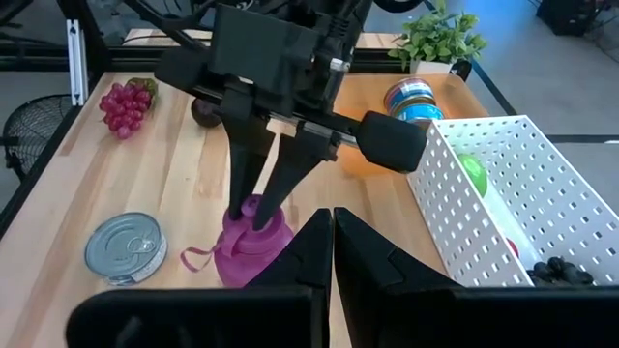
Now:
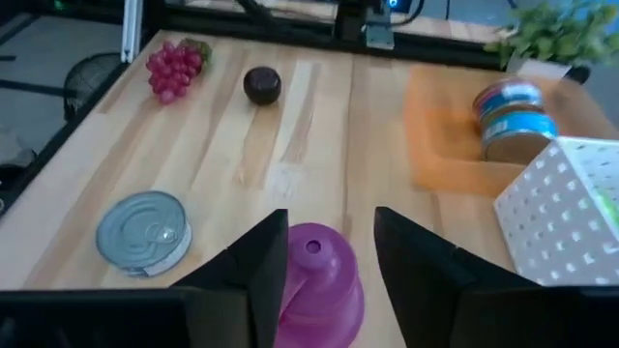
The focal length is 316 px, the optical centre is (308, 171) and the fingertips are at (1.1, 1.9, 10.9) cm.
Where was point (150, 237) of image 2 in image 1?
[132, 250]
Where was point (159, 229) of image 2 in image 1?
[138, 242]
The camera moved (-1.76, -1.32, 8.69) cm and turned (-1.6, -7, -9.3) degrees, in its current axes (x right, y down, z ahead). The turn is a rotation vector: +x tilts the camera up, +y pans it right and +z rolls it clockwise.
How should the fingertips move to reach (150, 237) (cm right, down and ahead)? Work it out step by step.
Match in image 1: (132, 250)
Lens distortion: small
With the camera's turn undone = (132, 250) rotated by (1.6, 7, 9.3) degrees = (171, 212)
Parallax in y = 212 - 237 = -25 px
Pixels from centre = 212 - 171 = 41 px
Depth = (focal length * move down - pixels from centre * move ahead) / parallax = (316 * (-1.32) - 41 * 8.69) / (-25) = (-417.12 - 356.29) / (-25) = -773.41 / (-25) = 30.9 cm
Right of the camera ~ -15.6 cm
Down from the camera ~ 6.5 cm
From the fingertips = (right, down, depth) - fingertips = (-15.6, 6.5, 30.9) - (1.1, 1.9, 10.9) = (-16.7, 4.6, 20.0) cm
Between the fingers? no
